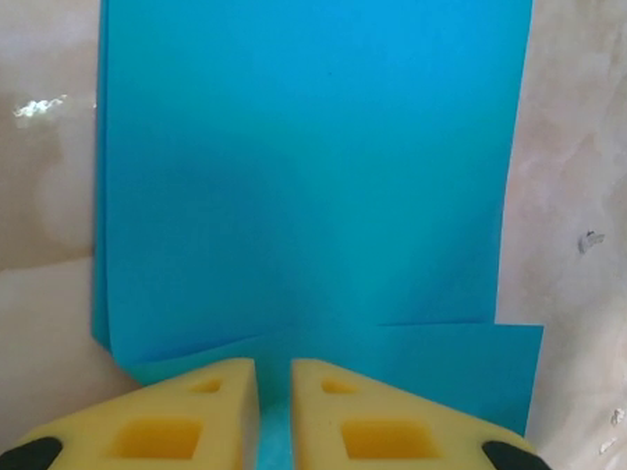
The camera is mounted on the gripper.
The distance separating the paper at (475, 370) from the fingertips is 63 mm.
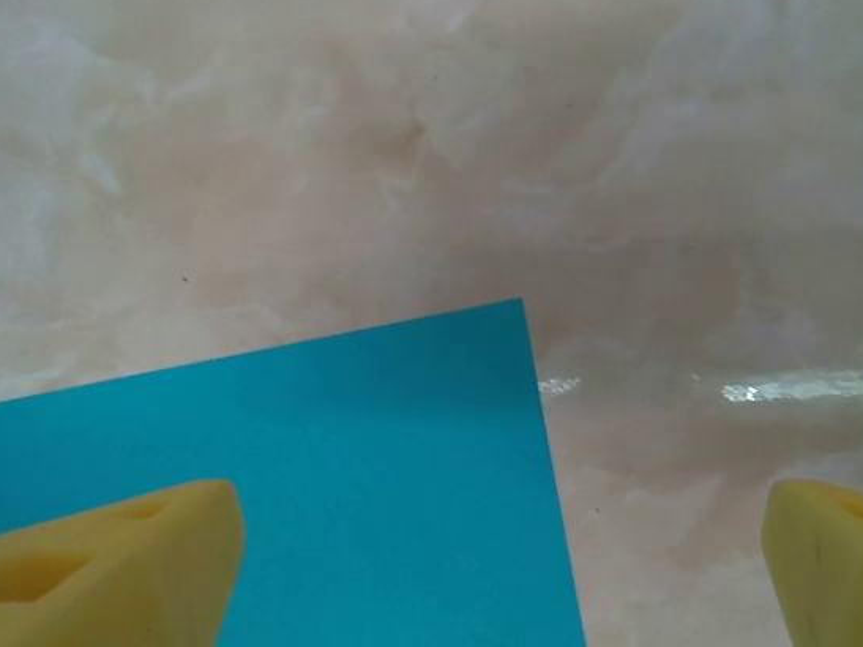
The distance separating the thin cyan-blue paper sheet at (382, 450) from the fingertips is 59 mm.
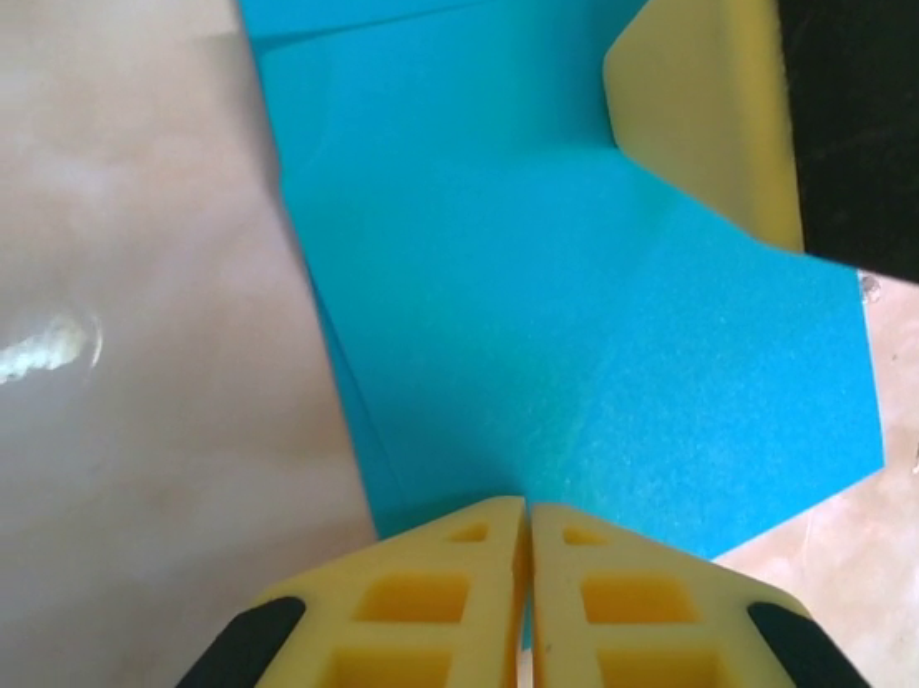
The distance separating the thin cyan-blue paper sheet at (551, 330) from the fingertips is 29 mm.
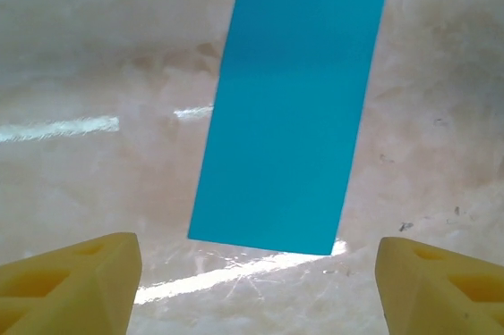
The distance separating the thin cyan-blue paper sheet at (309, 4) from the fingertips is 171 mm.
